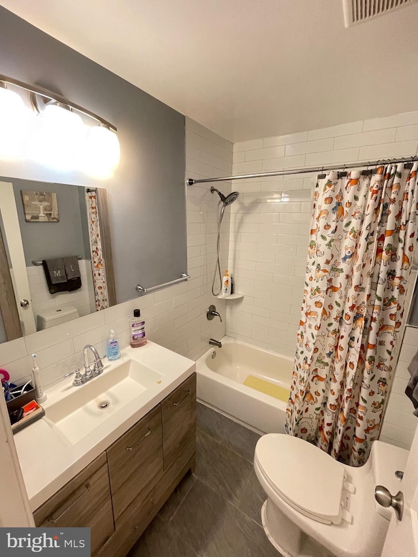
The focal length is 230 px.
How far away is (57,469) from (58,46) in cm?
162

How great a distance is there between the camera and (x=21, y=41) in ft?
2.87

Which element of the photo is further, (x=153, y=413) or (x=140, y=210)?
(x=140, y=210)

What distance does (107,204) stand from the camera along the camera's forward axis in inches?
49.4

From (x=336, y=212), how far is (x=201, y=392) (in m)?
1.78

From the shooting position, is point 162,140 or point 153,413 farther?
point 162,140

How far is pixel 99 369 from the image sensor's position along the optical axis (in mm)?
1210

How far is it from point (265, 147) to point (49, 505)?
2535 mm

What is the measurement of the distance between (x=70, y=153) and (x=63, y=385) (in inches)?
43.3

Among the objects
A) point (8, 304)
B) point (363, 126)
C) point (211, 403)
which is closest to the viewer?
point (8, 304)

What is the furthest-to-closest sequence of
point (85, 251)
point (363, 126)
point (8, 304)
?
point (363, 126), point (85, 251), point (8, 304)

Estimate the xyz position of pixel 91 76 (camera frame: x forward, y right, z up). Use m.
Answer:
(1.10, -0.56, 0.96)

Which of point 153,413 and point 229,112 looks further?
point 229,112

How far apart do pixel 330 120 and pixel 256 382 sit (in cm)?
236

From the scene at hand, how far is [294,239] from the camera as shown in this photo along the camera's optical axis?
6.87ft

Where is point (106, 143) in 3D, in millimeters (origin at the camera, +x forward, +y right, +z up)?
(1146, -506, 665)

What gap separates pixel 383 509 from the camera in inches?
35.8

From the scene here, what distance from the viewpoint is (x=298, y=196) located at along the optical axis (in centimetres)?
202

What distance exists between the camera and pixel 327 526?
962 millimetres

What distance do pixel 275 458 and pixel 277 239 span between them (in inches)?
64.9

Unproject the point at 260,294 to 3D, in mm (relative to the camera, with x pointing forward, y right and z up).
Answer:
(2369, 521, -159)

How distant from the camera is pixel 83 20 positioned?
2.89ft

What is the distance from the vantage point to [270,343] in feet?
7.90
